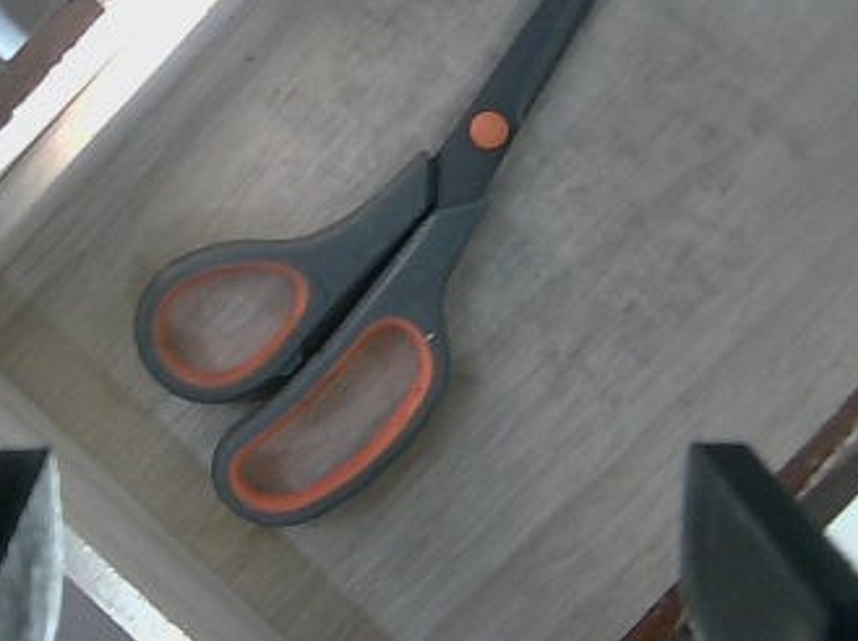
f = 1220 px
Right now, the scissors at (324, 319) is 171 mm from the gripper tips.
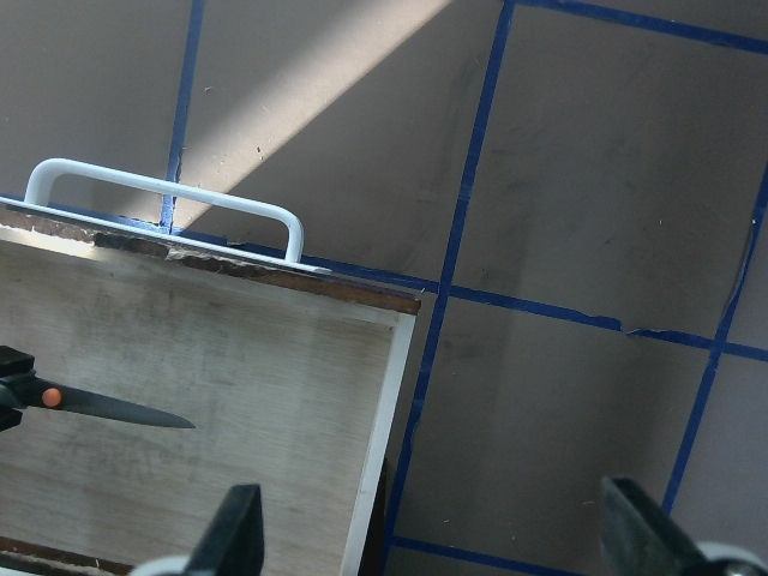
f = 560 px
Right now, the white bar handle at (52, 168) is 293 mm from the gripper tips.
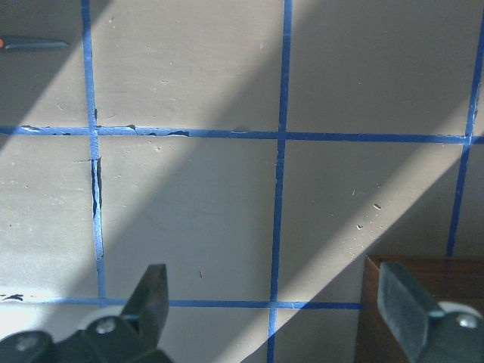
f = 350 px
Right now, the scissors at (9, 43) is 442 mm from the gripper tips.
